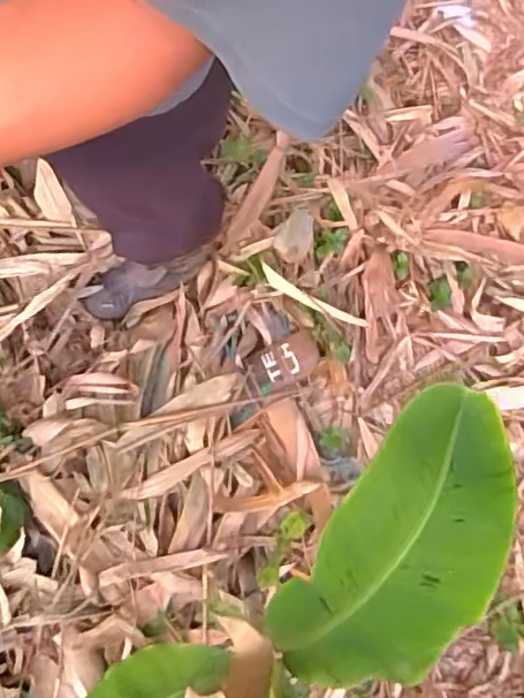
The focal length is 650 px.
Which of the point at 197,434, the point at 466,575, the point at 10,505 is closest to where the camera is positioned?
the point at 466,575

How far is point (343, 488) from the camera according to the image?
1.215m

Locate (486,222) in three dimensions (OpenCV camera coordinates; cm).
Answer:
(46.4, -26.5, 134.8)

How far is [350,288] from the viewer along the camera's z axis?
131.7 cm

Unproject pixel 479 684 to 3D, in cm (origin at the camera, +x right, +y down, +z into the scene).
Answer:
(37.1, 57.0, 122.6)

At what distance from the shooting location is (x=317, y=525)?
112.7 centimetres

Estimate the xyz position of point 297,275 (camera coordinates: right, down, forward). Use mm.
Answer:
(70, -148, 1283)

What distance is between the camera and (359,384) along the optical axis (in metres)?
1.232

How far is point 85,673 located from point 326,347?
69.1cm

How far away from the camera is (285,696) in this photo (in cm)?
69.7

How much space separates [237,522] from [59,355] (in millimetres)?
448

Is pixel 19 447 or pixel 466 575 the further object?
pixel 19 447

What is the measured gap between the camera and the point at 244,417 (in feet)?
4.016

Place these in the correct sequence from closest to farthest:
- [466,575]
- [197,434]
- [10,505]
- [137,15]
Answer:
[137,15], [466,575], [10,505], [197,434]

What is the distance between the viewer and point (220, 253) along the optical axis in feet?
4.199

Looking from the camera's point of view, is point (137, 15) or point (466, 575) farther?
point (466, 575)

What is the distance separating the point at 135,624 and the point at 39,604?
0.171 m

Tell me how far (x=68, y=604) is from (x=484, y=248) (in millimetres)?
1026

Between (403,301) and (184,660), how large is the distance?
771 millimetres

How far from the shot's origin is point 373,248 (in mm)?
1311

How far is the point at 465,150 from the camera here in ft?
4.481

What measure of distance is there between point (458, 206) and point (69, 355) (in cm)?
84.3
